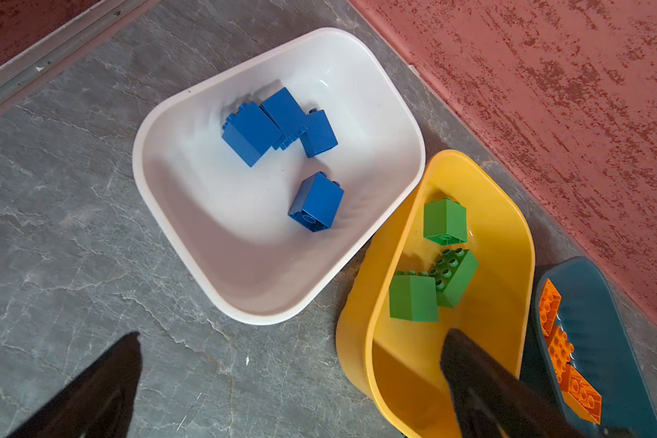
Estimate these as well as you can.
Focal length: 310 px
Is the green brick at <444, 213> closer to the image's left edge than to its right edge?
=> no
With pixel x growing to the right, is the x of the blue brick at <317, 139> minus the x of the green brick at <444, 213> negative or positive?
=> negative
